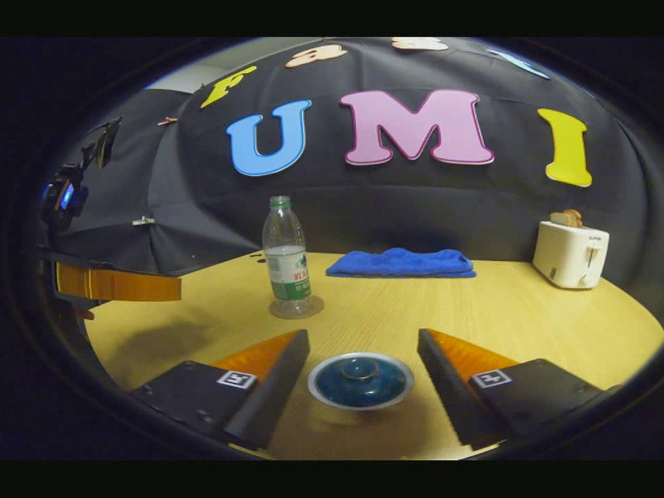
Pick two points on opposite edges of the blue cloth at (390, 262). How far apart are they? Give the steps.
Real size: about 35.7 cm
Edge pixels: (335, 262), (471, 262)
Size in pixels = 471 - 335 = 136 px
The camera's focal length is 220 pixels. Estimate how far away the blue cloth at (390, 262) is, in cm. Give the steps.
Depth = focal length * real size / size in pixels = 220 * 35.7 / 136 = 57.8 cm
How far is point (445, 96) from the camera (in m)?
0.423
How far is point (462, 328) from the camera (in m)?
0.293
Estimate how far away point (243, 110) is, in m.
0.565
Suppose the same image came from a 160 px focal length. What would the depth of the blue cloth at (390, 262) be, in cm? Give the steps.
Depth = focal length * real size / size in pixels = 160 * 35.7 / 136 = 42.0 cm
